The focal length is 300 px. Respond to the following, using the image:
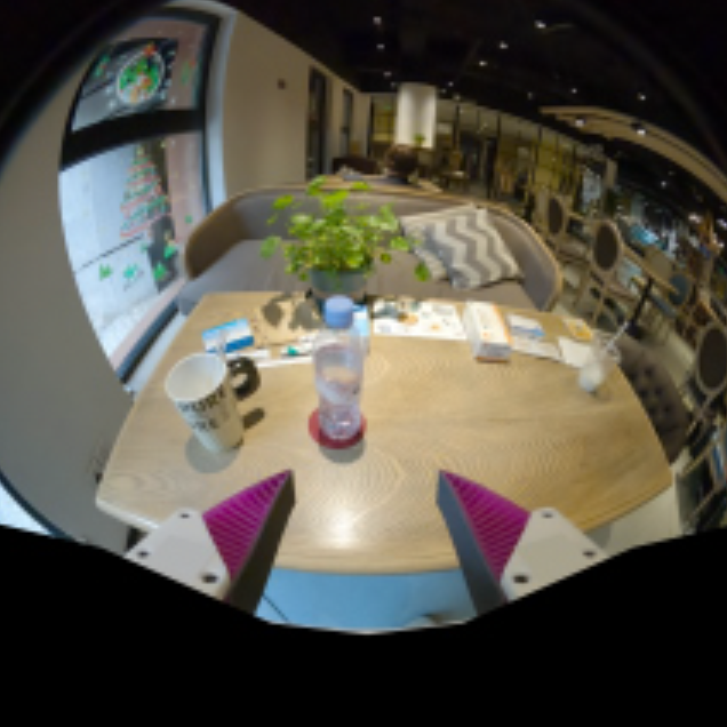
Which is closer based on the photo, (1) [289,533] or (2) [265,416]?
(1) [289,533]

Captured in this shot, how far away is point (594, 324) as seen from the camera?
2.101 metres

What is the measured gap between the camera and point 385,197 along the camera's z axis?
4.653ft

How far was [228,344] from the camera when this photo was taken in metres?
0.561

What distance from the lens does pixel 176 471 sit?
371mm

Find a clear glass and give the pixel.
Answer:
(341, 385)

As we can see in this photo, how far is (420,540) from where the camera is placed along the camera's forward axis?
0.332m

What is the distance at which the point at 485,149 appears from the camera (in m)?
4.487

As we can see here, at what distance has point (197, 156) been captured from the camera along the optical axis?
1.249 meters

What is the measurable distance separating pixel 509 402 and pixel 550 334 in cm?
33.2

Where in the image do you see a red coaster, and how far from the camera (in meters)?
(341, 444), 0.431 meters

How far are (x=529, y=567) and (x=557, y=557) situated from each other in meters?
0.011

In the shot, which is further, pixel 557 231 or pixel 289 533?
pixel 557 231

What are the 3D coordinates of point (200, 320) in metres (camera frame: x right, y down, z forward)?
(-0.403, -0.105, 0.657)

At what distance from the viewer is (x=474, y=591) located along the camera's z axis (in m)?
0.072

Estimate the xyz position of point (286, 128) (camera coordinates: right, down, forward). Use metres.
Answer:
(-0.765, -2.283, 2.156)

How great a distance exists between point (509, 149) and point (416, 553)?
6.821 m

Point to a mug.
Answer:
(204, 399)

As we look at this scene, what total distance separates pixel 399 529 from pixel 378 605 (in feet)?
2.525

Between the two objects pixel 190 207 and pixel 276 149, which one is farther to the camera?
pixel 276 149
